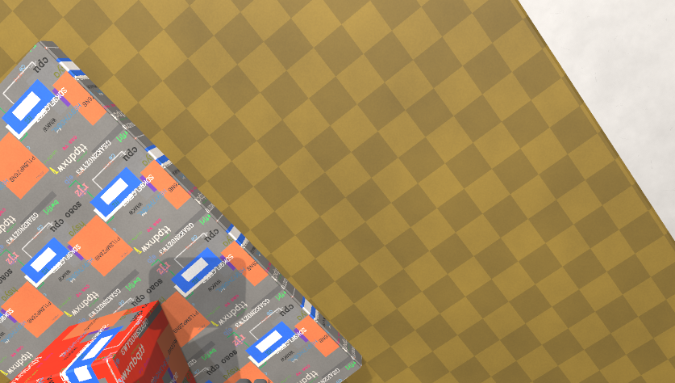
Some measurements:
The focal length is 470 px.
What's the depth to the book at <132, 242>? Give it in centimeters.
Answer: 25.6 cm.
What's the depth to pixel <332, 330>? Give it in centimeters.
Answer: 27.4 cm.
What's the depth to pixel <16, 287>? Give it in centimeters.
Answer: 26.4 cm.
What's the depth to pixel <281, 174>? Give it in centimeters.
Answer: 25.5 cm.
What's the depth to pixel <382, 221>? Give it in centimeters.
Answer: 26.1 cm.
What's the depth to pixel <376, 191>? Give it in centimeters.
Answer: 25.6 cm.
